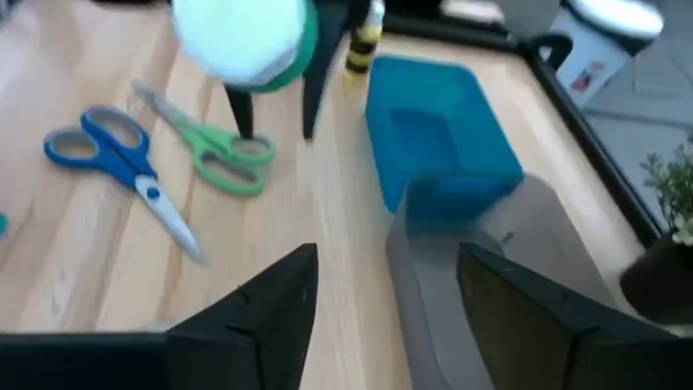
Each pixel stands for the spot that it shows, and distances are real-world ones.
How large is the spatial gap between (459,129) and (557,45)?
331 mm

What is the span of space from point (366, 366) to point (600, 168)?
1.352 ft

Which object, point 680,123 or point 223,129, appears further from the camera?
point 680,123

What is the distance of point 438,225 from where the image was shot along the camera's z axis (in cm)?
37.2

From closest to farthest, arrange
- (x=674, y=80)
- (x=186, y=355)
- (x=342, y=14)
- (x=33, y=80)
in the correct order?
(x=186, y=355) < (x=342, y=14) < (x=33, y=80) < (x=674, y=80)

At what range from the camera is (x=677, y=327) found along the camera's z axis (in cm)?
35.5

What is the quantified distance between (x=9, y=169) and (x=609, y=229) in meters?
0.604

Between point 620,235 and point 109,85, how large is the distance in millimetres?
593

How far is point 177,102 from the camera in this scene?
0.402 metres

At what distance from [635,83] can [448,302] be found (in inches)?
117.76

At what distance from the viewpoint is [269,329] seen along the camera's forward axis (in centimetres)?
6.4

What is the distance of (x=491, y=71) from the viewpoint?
592mm

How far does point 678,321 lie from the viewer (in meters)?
0.337

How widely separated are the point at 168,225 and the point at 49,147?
0.127m

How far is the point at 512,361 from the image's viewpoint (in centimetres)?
7.7

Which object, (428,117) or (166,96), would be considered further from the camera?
(428,117)

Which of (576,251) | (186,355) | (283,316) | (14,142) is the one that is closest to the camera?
(186,355)

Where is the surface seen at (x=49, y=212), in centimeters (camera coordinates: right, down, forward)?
(-23.9, 1.4, 29.9)

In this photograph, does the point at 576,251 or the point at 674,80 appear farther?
the point at 674,80

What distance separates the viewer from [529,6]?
284.5 centimetres

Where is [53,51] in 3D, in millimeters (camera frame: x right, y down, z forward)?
(-323, -159, 408)

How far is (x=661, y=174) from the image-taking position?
30.9 centimetres

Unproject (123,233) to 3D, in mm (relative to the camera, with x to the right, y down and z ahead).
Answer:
(-181, 31, 302)
